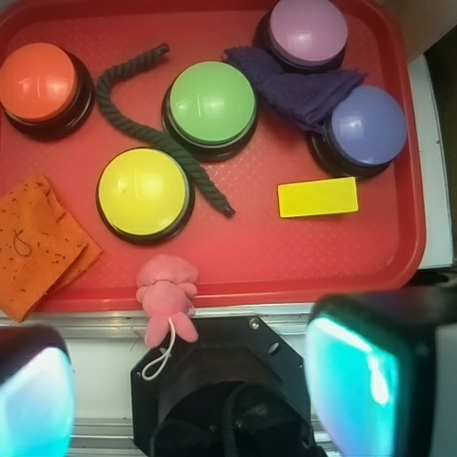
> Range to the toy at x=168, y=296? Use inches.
9.5
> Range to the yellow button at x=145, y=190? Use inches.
10.1
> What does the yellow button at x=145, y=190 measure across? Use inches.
3.1
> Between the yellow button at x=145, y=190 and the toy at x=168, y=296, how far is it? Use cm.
8.7
